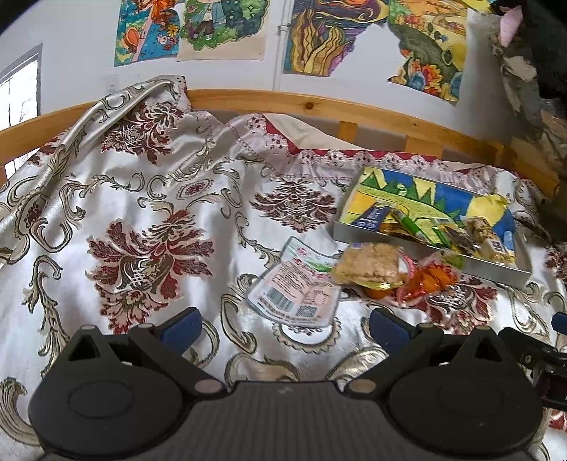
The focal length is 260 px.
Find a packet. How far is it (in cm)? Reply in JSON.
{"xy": [296, 292], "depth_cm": 29.7}
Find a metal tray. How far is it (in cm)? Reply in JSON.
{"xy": [343, 232], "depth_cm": 39.5}
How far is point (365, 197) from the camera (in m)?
0.508
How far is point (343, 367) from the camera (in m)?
0.204
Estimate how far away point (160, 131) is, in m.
0.424
